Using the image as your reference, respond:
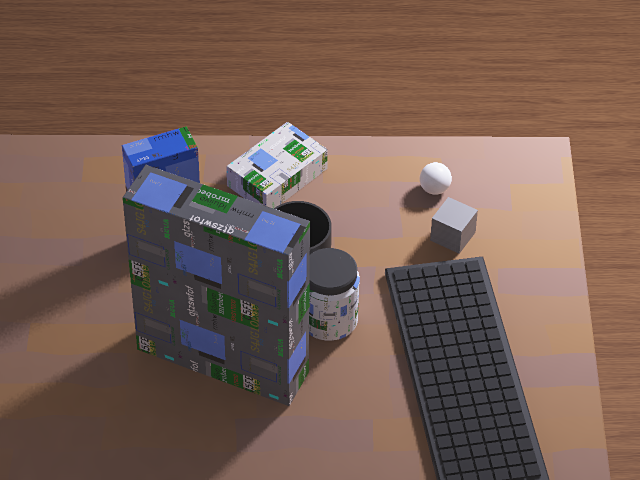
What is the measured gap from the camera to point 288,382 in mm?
2378

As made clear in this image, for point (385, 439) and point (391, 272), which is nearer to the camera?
point (385, 439)

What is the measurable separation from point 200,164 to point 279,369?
424mm

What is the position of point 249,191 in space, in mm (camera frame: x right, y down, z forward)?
(-94, -64, 2620)

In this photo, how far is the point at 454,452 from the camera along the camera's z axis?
7.723ft

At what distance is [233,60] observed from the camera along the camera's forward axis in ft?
12.106

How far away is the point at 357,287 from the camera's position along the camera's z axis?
2.433m

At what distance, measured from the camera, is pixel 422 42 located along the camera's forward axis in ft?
12.229

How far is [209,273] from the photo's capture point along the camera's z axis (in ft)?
7.511

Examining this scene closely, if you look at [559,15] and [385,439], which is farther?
[559,15]

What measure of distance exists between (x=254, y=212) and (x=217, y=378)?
0.286 meters

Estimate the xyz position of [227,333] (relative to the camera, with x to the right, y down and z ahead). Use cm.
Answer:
(-11.1, 11.2, 236.0)

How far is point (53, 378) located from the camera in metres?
2.439

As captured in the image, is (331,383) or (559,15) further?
(559,15)

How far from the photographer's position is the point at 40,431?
2.386 m

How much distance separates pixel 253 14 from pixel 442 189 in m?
1.239

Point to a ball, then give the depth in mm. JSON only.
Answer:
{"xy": [435, 178], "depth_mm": 2618}

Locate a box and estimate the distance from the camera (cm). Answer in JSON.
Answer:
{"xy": [277, 166], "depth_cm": 262.6}

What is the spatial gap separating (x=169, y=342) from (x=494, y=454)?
421 millimetres
